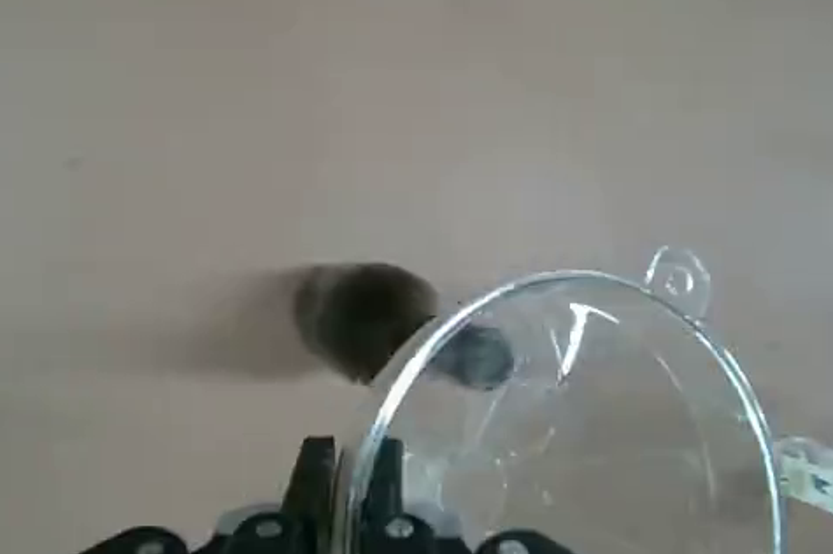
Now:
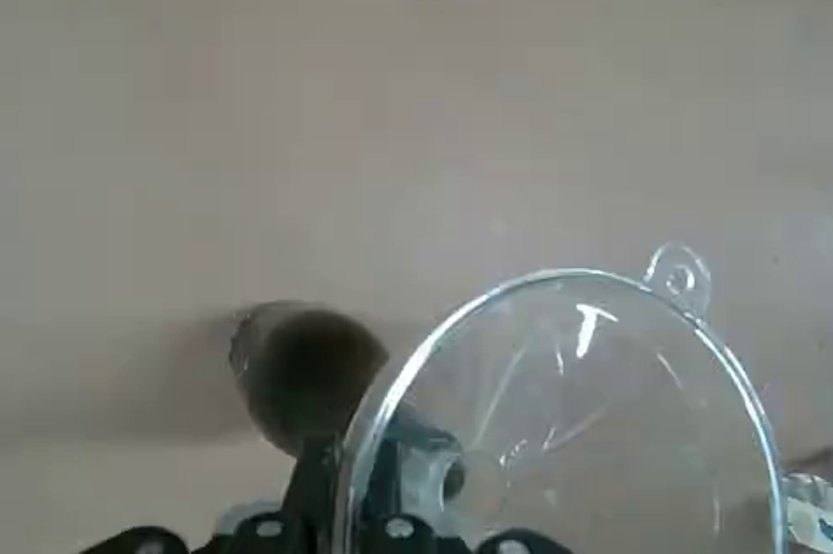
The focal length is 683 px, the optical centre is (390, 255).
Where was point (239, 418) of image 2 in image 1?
[300, 360]
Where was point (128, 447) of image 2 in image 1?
[206, 388]
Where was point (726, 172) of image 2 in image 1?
[736, 160]
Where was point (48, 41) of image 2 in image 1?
[142, 37]
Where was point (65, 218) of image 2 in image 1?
[156, 190]
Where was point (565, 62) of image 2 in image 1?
[590, 58]
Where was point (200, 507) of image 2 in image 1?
[266, 441]
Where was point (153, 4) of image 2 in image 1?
[230, 5]
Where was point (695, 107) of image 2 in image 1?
[708, 100]
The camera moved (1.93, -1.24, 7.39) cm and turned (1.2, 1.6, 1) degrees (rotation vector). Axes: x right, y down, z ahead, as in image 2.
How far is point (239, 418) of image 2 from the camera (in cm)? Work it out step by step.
Match in image 1: (300, 360)
Lens distortion: small
With the camera's turn undone = (300, 360) rotated by (-1.2, -1.6, -1) degrees = (282, 377)
Disparity in x = 282 − 239 = 43 px
Pixels from centre = 282 − 390 = -108 px
Depth = (focal length × move right − pixels from centre × move ahead) / disparity = (683 × 1.93 − (-108) × 7.39) / 43 = (1318.19 − (-798.12)) / 43 = 2116.31 / 43 = 49.2 cm
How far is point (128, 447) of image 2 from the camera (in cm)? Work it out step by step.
Match in image 1: (206, 388)
Lens distortion: small
With the camera's turn undone = (206, 388) rotated by (-1.2, -1.6, -1) degrees = (187, 407)
Disparity in x = 187 − 128 = 59 px
Pixels from centre = 187 − 390 = -203 px
Depth = (focal length × move right − pixels from centre × move ahead) / disparity = (683 × 1.93 − (-203) × 7.39) / 59 = (1318.19 − (-1500.17)) / 59 = 2818.36 / 59 = 47.8 cm
